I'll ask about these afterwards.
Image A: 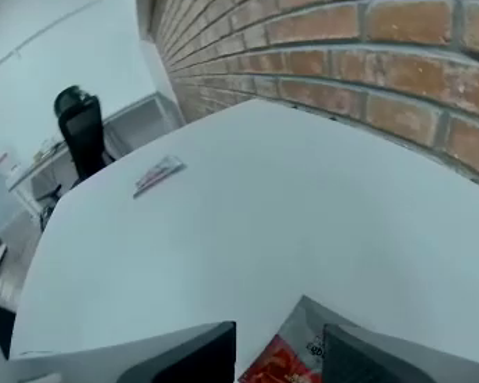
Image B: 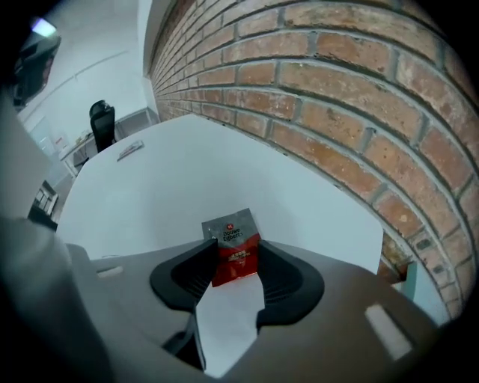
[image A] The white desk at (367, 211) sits 16 cm from the camera.
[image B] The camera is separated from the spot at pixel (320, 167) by 17 cm.
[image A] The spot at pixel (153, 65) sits 223 cm from the camera.
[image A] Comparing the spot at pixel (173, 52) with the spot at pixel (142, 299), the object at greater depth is the spot at pixel (173, 52).
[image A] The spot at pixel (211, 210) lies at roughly 23 cm from the camera.
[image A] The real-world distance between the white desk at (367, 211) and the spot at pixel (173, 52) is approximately 167 cm.
